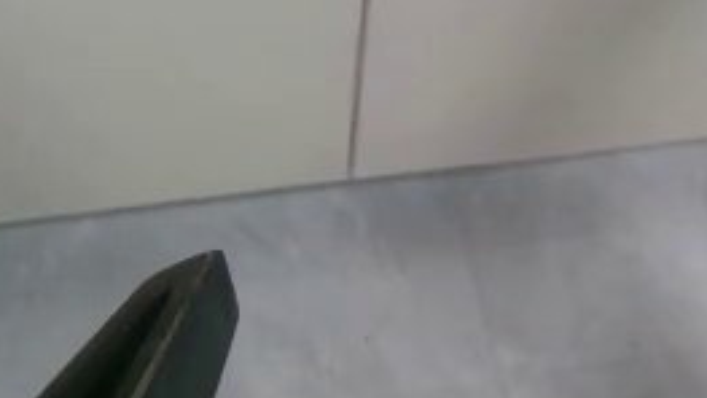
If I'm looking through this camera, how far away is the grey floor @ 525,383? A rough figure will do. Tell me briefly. The grey floor @ 525,383 appears at a camera distance of 0.79 m.
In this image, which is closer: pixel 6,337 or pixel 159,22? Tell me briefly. Comparing pixel 6,337 with pixel 159,22, the nearer to the camera is pixel 159,22.
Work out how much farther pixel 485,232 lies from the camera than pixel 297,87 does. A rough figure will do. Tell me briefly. Behind pixel 297,87, at a greater camera distance, sits pixel 485,232, by 0.26 m.
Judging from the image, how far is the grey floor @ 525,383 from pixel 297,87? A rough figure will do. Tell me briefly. The direct distance between the grey floor @ 525,383 and pixel 297,87 works out to 0.38 m.
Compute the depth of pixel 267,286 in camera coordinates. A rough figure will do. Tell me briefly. The z-distance from the camera to pixel 267,286 is 0.79 m.
